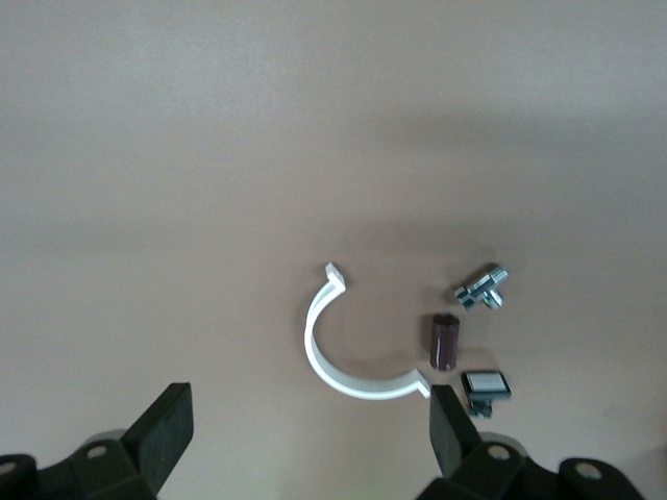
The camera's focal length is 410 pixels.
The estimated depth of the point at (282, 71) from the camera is 37.3cm.
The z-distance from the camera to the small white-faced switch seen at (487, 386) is 47.1cm.
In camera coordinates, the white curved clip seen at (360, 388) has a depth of 48.4cm.
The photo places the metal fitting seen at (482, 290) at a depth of 43.3cm.
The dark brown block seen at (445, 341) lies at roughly 44.8cm from the camera.
